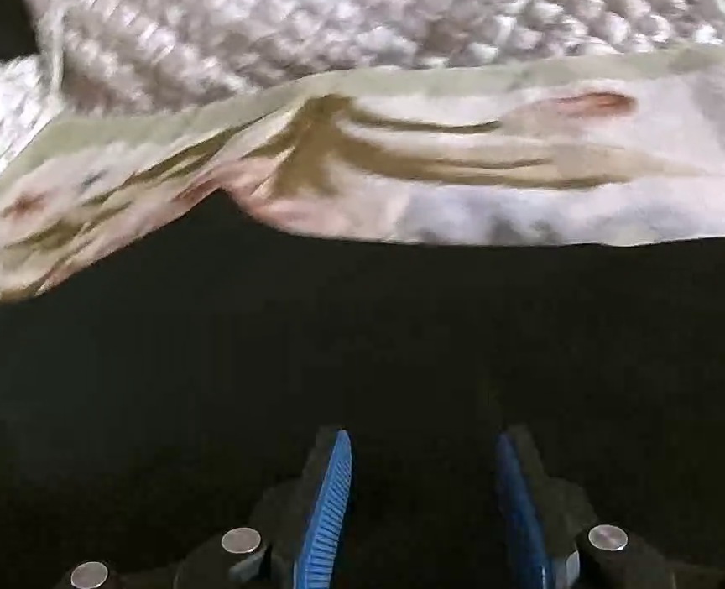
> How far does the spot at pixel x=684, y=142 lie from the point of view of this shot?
24.9 centimetres.
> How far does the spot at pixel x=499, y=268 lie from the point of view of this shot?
18.9 centimetres.
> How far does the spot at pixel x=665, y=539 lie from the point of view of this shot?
9.7 centimetres.
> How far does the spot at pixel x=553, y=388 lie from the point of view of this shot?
14.4 centimetres.
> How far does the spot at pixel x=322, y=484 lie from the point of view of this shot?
9.5 centimetres.
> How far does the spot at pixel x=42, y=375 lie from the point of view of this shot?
20.8 centimetres.
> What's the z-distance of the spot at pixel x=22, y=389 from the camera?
20.5 centimetres.
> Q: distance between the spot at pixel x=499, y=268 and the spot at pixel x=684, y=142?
16.8 centimetres.
